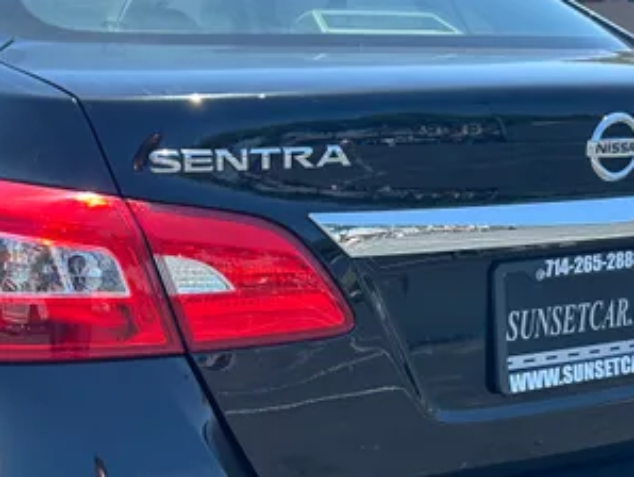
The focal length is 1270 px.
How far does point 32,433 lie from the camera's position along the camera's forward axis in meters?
1.64

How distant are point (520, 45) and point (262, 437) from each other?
1.13 meters

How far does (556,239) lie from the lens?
1947 millimetres

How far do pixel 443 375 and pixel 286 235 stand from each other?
34 cm

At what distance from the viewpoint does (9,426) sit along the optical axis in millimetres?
1645

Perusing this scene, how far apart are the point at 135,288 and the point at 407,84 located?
0.54 metres

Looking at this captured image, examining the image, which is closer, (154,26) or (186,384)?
(186,384)

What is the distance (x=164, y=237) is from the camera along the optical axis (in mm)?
1698

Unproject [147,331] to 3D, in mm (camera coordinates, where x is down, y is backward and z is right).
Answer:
(124, -1691, -227)

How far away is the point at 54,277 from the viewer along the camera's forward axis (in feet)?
5.50

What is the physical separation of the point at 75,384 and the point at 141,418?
10cm

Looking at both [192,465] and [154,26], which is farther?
[154,26]

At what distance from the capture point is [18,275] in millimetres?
1681

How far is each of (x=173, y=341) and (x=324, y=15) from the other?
1191mm

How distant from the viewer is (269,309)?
174 centimetres

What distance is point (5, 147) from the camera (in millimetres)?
1761

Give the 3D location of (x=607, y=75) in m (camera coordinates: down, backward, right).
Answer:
(-0.26, -2.13, 0.47)

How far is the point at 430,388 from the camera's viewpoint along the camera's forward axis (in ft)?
6.13

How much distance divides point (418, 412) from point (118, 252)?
1.66 ft

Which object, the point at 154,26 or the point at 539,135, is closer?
the point at 539,135

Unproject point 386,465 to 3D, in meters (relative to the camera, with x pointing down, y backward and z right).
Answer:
(0.33, -1.84, 0.10)
